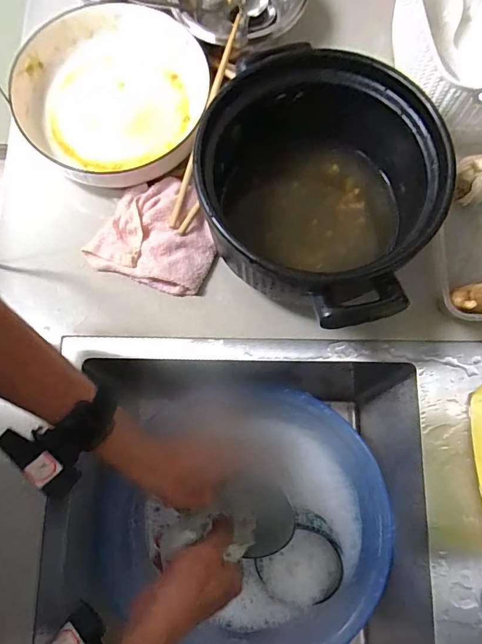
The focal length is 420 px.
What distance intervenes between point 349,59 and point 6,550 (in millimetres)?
592

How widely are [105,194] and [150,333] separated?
0.17 m

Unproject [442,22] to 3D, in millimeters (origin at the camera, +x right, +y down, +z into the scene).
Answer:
(242, -349, 558)

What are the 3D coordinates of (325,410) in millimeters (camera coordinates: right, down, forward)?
(105, 114, 508)

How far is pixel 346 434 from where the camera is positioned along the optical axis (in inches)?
19.97

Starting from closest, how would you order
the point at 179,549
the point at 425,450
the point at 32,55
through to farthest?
the point at 179,549 < the point at 425,450 < the point at 32,55

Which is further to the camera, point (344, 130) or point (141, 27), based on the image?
point (141, 27)

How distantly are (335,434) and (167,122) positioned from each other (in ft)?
1.38

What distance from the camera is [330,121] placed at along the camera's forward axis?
1.541 ft

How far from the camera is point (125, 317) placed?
46.2cm

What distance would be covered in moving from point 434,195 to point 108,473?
44.9 centimetres

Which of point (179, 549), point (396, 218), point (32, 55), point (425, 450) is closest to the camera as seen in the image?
point (179, 549)

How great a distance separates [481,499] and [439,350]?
5.97 inches

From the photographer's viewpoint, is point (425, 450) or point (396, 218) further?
point (396, 218)

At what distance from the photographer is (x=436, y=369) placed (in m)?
0.43

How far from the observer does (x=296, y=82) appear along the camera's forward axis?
443 millimetres

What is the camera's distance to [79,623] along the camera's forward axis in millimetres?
315

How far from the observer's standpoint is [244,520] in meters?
0.44

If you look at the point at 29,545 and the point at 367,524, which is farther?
the point at 367,524

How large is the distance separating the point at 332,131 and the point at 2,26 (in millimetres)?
1056

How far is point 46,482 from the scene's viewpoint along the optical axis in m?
0.33

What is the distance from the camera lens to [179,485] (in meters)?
0.37

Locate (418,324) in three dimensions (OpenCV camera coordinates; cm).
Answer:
(19.1, 0.8, 45.4)
